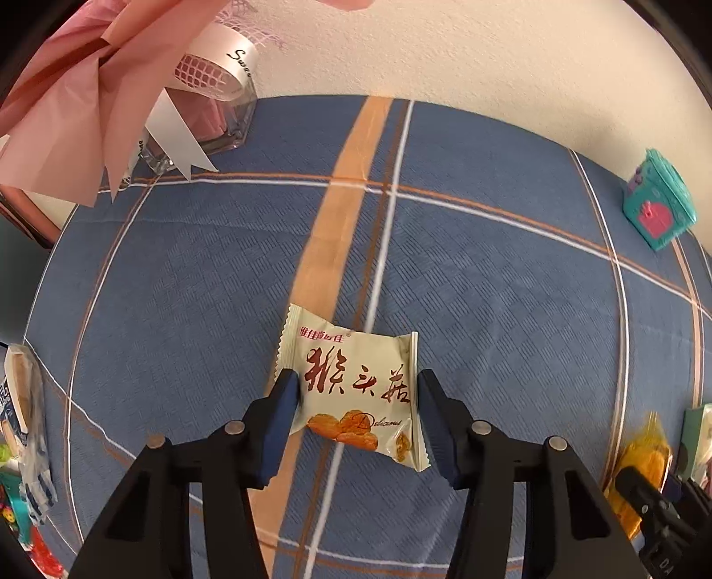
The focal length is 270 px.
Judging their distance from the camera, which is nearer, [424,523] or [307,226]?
[424,523]

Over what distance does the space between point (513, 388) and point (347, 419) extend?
93mm

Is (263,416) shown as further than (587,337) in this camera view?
No

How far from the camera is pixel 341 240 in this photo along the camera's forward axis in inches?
6.33

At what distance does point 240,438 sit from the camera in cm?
6.8

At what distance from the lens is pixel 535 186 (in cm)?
17.7

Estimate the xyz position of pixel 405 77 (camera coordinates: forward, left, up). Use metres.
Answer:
(0.202, -0.051, 0.233)

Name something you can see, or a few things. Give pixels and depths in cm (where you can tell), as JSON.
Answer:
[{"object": "cream snack packet", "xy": [356, 384], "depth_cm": 11.1}, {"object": "orange packet", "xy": [640, 463]}, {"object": "glass vase", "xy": [230, 129]}, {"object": "pink bouquet", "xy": [88, 89]}, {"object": "blue plaid tablecloth", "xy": [488, 288], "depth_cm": 14.7}]

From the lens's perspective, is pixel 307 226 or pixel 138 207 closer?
pixel 307 226

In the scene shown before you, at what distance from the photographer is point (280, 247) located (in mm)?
162

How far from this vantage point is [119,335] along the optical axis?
0.146m

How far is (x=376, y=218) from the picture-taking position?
16.6cm

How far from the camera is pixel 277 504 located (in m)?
0.112

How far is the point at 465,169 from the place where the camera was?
0.182m

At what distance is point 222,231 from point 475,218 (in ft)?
0.568

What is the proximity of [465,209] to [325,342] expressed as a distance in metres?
0.129

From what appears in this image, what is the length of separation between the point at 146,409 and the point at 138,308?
0.237 feet

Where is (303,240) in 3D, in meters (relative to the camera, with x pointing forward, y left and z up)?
(0.163, 0.031, 0.040)
